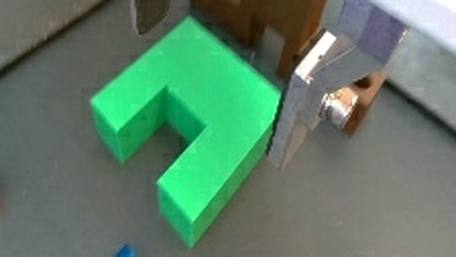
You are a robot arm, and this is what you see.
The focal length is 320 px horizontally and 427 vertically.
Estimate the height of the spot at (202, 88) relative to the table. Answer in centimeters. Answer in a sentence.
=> It's 2.9 centimetres up.
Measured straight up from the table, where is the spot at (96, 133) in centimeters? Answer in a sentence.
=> It's 0.0 centimetres up.
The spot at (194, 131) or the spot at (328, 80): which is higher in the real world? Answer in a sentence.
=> The spot at (328, 80) is higher.
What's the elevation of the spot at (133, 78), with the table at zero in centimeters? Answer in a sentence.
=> It's 2.9 centimetres up.
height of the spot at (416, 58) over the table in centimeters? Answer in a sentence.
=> It's 2.3 centimetres up.
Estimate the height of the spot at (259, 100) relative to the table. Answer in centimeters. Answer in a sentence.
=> It's 3.0 centimetres up.
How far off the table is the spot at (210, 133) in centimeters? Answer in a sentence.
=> It's 2.9 centimetres up.
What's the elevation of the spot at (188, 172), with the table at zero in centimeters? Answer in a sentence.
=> Its height is 3.0 centimetres.
